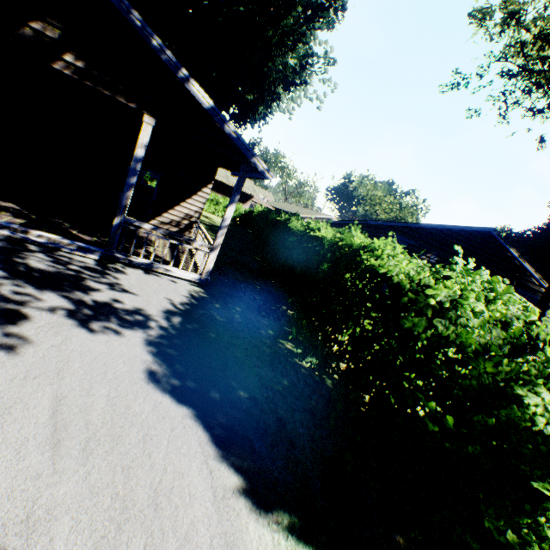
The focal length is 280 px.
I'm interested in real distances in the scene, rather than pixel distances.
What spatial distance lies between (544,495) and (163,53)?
8.61 meters

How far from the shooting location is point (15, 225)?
6.18m

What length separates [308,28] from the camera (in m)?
12.9

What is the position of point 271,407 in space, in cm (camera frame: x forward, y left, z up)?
(421, 6, -203)

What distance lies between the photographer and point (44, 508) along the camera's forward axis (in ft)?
6.78

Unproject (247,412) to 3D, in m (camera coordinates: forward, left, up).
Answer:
(3.92, 0.39, -1.95)

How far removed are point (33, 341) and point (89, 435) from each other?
1679 mm

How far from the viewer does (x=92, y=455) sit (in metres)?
2.54

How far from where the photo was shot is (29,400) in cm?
279

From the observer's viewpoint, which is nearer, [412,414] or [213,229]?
[412,414]

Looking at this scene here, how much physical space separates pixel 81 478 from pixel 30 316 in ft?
8.82

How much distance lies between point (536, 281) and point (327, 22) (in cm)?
1949

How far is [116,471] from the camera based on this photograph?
98.6 inches

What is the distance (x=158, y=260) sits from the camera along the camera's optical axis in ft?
27.0

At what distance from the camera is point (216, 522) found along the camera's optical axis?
2451mm

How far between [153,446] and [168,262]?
6.34 m

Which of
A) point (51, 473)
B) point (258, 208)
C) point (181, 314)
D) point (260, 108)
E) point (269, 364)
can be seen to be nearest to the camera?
point (51, 473)

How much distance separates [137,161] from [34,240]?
287cm

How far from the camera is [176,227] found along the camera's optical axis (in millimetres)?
12078

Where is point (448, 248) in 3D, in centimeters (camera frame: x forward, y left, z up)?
(1573, -990, 150)

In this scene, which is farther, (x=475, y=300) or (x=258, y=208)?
(x=258, y=208)

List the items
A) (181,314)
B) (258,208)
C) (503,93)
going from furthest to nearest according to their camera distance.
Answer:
(258,208) → (503,93) → (181,314)

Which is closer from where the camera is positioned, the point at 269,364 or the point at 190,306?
the point at 269,364
